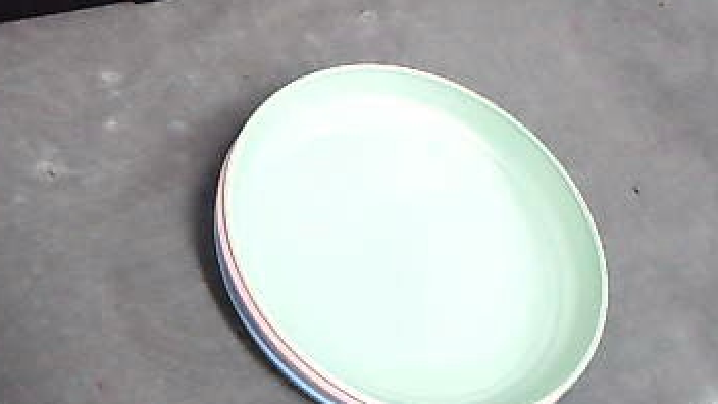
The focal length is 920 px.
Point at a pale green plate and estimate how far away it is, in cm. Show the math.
Position in the image: (419, 249)
Endpoints: (245, 128), (584, 364)
Apparent span = √((584 - 245)² + (364 - 128)²) = 413 px
Real span ≈ 20.3 cm
Depth = focal length · real span / apparent span = 920 · 20.3 / 413 = 45.2 cm
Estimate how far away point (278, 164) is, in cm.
47.7
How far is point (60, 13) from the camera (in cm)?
49.7
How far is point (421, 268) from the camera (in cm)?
48.3
